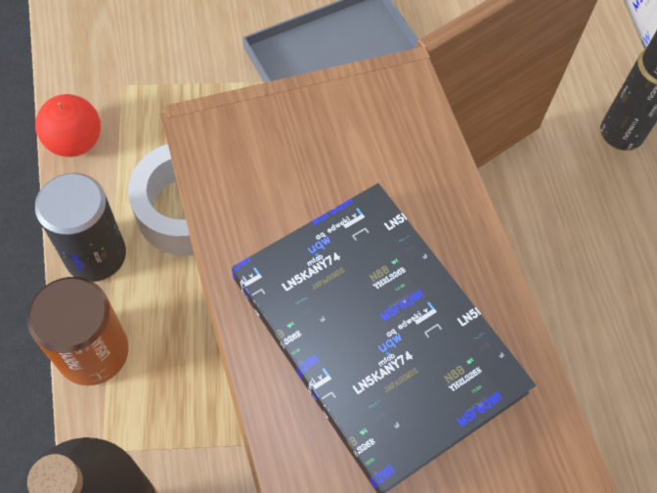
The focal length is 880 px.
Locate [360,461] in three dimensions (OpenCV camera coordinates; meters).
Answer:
(0.019, 0.131, 0.537)

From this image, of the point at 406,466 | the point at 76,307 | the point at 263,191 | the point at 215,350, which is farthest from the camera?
the point at 215,350

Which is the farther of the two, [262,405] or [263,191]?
[263,191]

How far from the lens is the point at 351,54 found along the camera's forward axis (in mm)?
1063

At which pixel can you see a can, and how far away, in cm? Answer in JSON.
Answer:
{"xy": [81, 226], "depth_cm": 82.0}

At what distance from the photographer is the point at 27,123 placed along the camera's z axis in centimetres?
188.2

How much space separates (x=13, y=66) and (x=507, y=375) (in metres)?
1.677

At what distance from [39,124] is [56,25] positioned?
186mm

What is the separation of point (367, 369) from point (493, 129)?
448 mm

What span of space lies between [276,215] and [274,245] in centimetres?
3.7

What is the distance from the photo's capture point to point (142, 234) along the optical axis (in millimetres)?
952

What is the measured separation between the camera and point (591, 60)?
1077 mm

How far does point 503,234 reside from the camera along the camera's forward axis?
0.623 meters

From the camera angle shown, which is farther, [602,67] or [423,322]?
[602,67]

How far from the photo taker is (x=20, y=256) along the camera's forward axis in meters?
1.748

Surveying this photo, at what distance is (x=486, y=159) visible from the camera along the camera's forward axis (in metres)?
0.994

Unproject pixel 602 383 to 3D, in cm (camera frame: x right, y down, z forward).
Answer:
(28.1, 14.1, 90.0)

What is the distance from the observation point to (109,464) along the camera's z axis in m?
0.593

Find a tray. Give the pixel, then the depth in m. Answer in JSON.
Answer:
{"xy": [328, 38], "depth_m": 1.071}
